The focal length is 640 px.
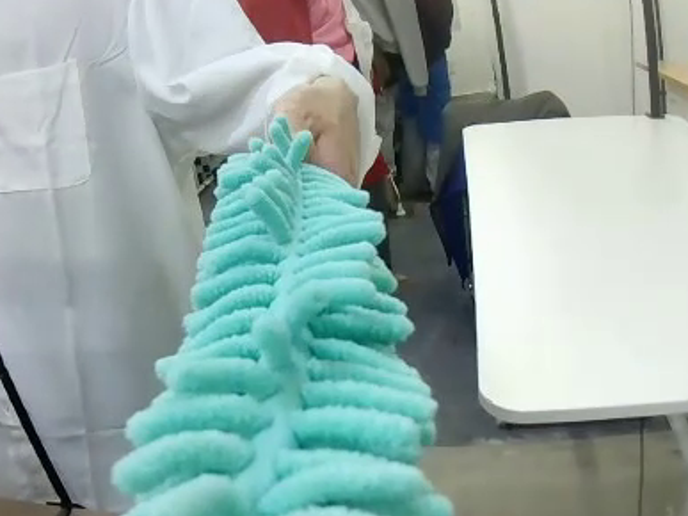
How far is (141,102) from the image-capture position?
612 mm

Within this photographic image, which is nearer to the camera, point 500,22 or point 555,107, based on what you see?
point 555,107

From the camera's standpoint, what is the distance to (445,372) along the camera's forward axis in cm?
206.1

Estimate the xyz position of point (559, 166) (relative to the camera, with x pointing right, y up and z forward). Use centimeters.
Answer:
(41.5, 17.8, 118.1)

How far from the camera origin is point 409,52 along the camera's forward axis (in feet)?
10.017

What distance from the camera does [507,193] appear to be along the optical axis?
3.539 ft

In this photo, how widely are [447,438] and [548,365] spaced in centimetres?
120.9

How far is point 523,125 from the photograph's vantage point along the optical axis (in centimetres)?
150.1

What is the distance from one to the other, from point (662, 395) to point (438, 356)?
1.632 m

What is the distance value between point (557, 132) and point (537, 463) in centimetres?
83.4

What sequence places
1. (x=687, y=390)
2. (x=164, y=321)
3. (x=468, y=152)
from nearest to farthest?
1. (x=687, y=390)
2. (x=164, y=321)
3. (x=468, y=152)

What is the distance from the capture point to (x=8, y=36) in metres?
0.556

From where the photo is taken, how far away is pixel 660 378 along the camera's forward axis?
560 mm

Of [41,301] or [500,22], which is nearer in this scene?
[41,301]

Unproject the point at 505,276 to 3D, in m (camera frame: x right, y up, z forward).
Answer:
(0.204, -0.022, 0.791)

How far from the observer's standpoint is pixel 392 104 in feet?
10.683

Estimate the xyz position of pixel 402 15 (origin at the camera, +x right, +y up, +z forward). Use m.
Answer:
(0.306, 1.179, 2.970)

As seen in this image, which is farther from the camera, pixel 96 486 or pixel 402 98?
pixel 402 98

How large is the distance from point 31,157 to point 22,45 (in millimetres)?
117

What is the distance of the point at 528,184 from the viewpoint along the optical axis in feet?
3.638

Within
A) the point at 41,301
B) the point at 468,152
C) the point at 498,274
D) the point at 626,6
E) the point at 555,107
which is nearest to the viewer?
the point at 41,301

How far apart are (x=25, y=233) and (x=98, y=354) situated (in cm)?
16.3

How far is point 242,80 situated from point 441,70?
293.5 centimetres
